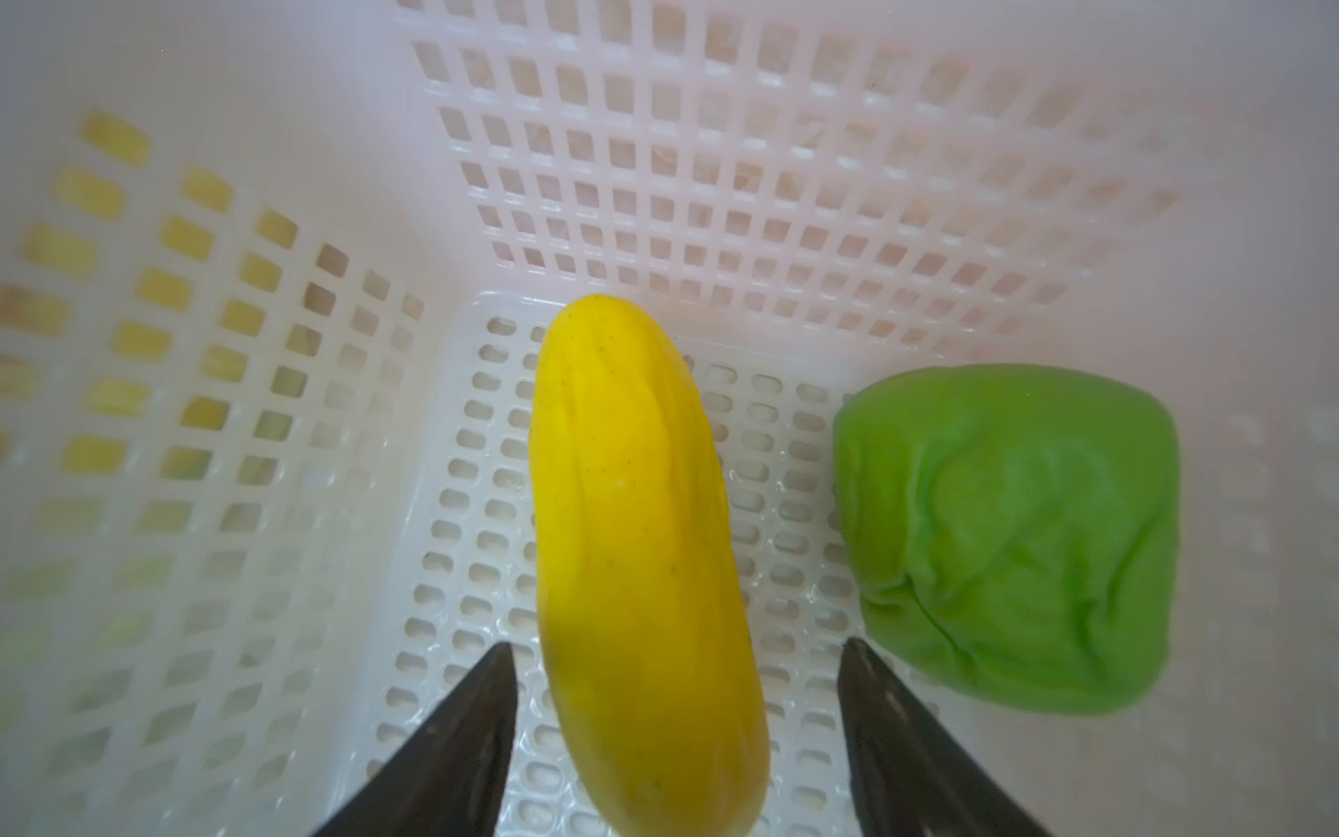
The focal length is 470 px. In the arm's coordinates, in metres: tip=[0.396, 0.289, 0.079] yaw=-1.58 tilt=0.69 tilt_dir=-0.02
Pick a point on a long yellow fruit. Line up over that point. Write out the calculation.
Long yellow fruit: at (637, 543)
Spot straight below the gripper: (670, 665)
Gap right in the picture ≈ -0.006 m
Gap up in the picture ≈ 0.022 m
Picture right, in the arm's axes = (cos(yaw), sin(yaw)) = (cos(-1.58), sin(-1.58)) = (-0.009, -1.000)
Picture up, in the arm's axes = (-sin(yaw), cos(yaw)) = (1.000, -0.009)
Move = gap right · picture right + gap up · picture up = -0.006 · (-0.009, -1.000) + 0.022 · (1.000, -0.009) = (0.022, 0.006) m
New position = tip + move = (0.396, 0.289) + (0.022, 0.006) = (0.418, 0.295) m
Length of the move = √(0.022² + 0.006²) = 0.023 m
Already lined up (within 0.02 m)? 0.023 ≥ 0.02, so no
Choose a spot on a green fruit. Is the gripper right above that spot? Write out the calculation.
Green fruit: at (1006, 536)
Spot straight below the gripper: (670, 665)
Gap right in the picture ≈ 0.068 m
Gap up in the picture ≈ 0.023 m
Picture right, in the arm's axes = (cos(yaw), sin(yaw)) = (cos(-1.58), sin(-1.58)) = (-0.009, -1.000)
Picture up, in the arm's axes = (-sin(yaw), cos(yaw)) = (1.000, -0.009)
Move = gap right · picture right + gap up · picture up = 0.068 · (-0.009, -1.000) + 0.023 · (1.000, -0.009) = (0.022, -0.068) m
New position = tip + move = (0.396, 0.289) + (0.022, -0.068) = (0.418, 0.221) m
Length of the move = √(0.022² + (-0.068)²) = 0.071 m
Lined up (within 0.02 m)? 0.071 ≥ 0.02, so no
